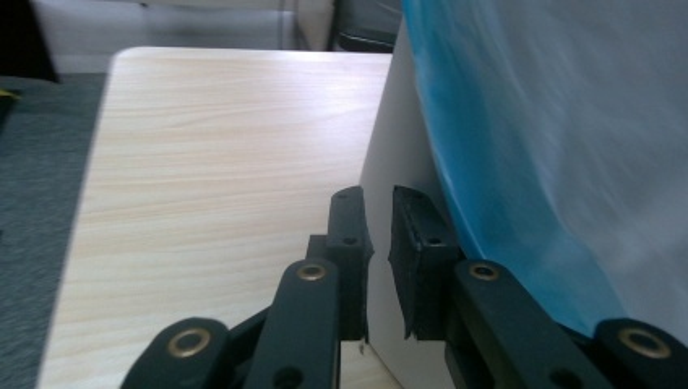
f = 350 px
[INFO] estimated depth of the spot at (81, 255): 184 millimetres
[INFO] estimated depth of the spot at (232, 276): 192 millimetres
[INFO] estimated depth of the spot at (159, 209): 210 millimetres
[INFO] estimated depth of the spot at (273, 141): 267 millimetres
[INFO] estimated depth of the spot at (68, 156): 1109 millimetres
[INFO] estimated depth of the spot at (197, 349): 55 millimetres
